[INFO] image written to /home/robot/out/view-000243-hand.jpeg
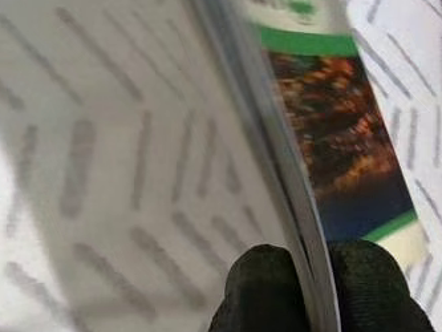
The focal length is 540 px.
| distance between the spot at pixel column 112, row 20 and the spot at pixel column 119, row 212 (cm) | 7 |
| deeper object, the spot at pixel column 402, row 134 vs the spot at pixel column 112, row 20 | spot at pixel column 402, row 134 |
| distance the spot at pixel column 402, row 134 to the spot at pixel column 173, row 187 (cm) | 12 |
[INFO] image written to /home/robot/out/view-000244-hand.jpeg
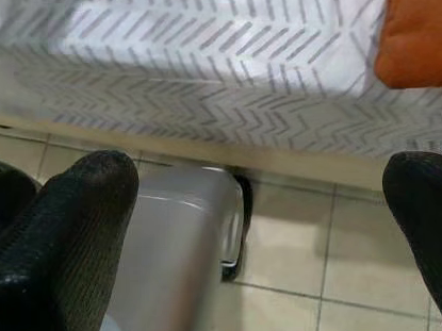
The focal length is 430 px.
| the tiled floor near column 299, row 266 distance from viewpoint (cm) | 77 |
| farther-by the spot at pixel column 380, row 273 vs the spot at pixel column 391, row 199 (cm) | 65 |
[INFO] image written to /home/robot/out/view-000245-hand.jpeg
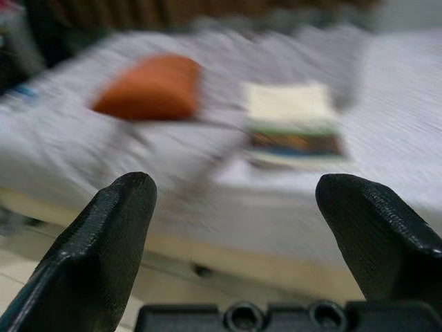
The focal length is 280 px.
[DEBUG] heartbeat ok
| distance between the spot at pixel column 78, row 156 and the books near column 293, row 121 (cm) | 54 |
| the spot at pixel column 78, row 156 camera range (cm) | 71 |
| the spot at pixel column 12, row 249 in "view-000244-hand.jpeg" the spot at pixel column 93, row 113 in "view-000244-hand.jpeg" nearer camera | spot at pixel column 12, row 249 in "view-000244-hand.jpeg" |
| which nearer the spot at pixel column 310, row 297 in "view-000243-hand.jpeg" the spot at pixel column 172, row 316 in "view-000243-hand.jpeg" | spot at pixel column 310, row 297 in "view-000243-hand.jpeg" |
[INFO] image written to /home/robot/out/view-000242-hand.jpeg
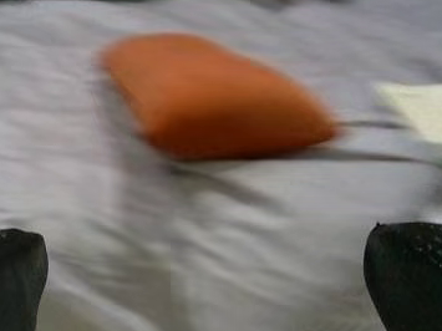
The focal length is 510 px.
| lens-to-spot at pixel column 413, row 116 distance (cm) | 74 |
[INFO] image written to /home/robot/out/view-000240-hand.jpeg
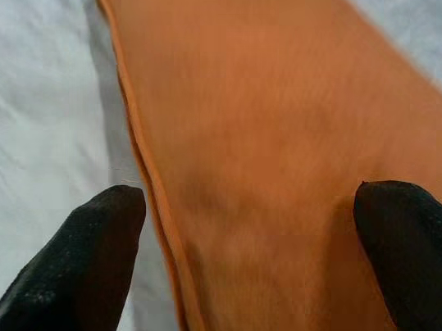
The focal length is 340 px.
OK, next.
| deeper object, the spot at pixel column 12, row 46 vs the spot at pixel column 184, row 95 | spot at pixel column 12, row 46 |
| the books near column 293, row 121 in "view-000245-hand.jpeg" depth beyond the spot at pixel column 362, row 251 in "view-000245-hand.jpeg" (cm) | 58 |
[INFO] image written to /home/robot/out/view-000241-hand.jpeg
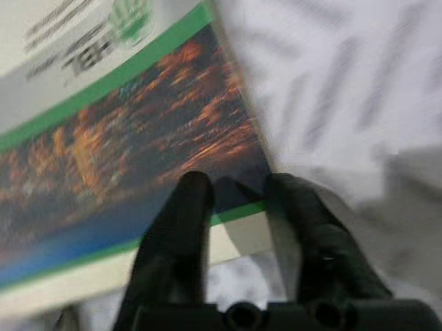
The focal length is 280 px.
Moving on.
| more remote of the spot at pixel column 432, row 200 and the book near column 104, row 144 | book near column 104, row 144 |
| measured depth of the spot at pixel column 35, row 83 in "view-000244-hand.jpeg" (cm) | 48 |
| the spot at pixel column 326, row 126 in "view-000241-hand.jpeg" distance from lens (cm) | 10 |
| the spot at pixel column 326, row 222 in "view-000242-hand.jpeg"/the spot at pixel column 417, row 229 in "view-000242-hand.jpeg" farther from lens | spot at pixel column 326, row 222 in "view-000242-hand.jpeg" |
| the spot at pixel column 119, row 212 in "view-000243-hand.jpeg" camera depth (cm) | 17 |
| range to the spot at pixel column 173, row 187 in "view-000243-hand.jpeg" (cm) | 18 |
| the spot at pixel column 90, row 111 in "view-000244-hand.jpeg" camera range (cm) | 53 |
